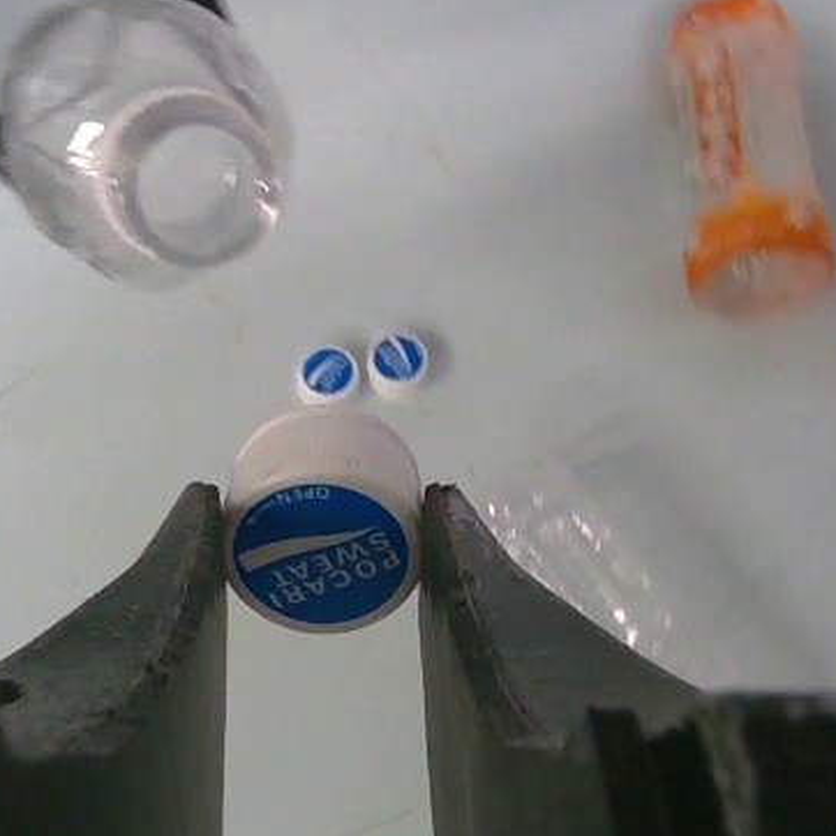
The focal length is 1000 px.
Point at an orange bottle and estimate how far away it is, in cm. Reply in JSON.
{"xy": [756, 248], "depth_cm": 45.5}
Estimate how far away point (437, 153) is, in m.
0.550
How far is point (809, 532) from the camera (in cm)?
46.2
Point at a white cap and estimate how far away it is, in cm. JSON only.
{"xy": [396, 359], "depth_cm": 48.1}
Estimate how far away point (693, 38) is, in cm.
52.5
